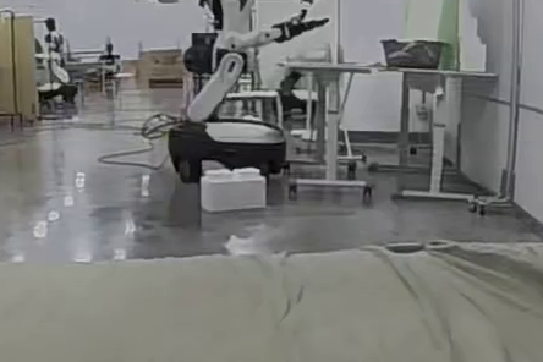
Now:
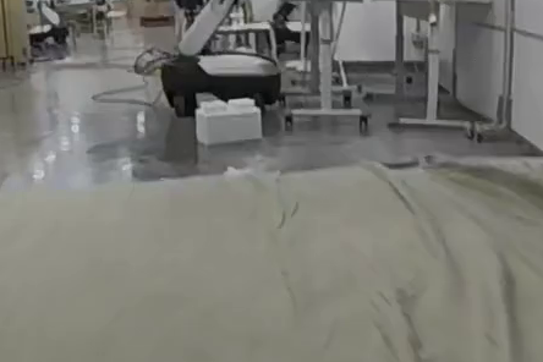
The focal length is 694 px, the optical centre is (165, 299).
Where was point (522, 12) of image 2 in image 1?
[528, 87]
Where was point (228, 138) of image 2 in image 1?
[231, 206]
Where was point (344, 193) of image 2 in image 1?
[349, 279]
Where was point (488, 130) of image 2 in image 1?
[491, 203]
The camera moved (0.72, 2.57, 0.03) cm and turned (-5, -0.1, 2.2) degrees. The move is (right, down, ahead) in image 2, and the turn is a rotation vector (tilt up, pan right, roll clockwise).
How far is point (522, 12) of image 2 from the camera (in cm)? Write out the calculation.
In image 1: (528, 87)
Lens distortion: too large to triangulate
Depth ≈ 279.0 cm
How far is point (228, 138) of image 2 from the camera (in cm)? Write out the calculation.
In image 1: (231, 206)
Lens distortion: small
Without the rotation = (231, 206) rotated by (5, 0.1, -2.2) degrees = (228, 141)
Disparity in y = 141 - 138 = 3 px, too small to triangulate
Depth ≈ 340.8 cm
